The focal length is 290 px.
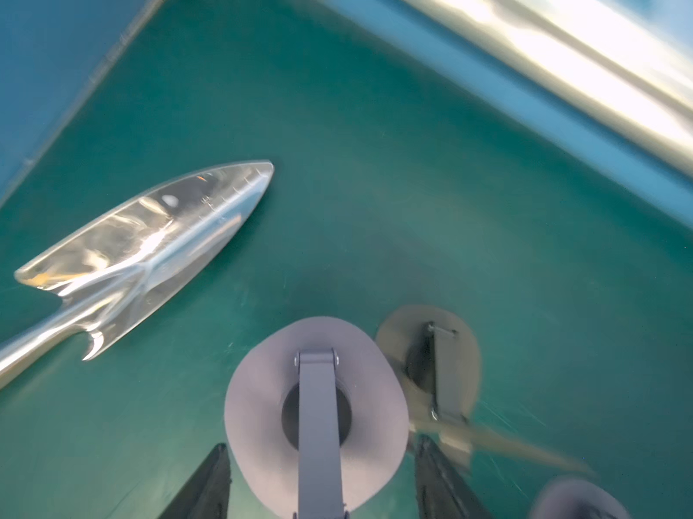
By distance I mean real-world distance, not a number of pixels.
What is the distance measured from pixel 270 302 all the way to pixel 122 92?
182 millimetres

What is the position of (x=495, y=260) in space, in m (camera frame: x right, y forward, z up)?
(0.115, 0.241, -0.003)

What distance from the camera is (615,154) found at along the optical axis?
0.864 ft

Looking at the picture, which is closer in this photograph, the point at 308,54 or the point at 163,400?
the point at 163,400

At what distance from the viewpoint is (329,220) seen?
0.220 metres

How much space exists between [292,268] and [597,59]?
210 mm

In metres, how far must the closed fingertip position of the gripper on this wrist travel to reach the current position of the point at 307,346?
0.052

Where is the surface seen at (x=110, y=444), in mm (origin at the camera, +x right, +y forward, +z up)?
(-146, 156, -106)

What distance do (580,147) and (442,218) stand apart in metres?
0.133

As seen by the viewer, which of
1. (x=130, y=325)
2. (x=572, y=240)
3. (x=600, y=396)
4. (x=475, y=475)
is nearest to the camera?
(x=130, y=325)

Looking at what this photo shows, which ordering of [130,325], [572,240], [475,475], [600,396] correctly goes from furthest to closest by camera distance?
[572,240] > [600,396] > [475,475] > [130,325]

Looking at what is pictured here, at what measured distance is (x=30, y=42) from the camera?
192 millimetres

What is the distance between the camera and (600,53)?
18.8 cm

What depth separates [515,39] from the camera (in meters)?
0.194

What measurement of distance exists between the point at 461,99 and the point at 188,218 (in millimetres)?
237

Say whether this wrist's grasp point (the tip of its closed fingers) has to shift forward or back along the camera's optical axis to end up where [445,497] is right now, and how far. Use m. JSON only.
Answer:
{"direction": "back", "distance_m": 0.021}

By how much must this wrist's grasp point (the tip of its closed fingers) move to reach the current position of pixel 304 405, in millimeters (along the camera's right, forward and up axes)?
(-6, 18, 7)

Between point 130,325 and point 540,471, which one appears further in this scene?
point 540,471

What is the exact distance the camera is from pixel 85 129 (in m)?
0.198

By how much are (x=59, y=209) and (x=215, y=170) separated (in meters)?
0.110

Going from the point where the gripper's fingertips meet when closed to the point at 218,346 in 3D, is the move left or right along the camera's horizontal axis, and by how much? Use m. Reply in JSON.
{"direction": "left", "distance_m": 0.076}

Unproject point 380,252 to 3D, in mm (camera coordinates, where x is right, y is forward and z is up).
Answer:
(24, 222, 3)

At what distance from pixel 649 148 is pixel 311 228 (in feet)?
0.717

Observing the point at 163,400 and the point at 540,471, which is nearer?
the point at 163,400

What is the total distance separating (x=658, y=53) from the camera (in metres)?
0.186

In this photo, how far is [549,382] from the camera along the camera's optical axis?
0.227 meters

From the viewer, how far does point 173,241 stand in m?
0.174
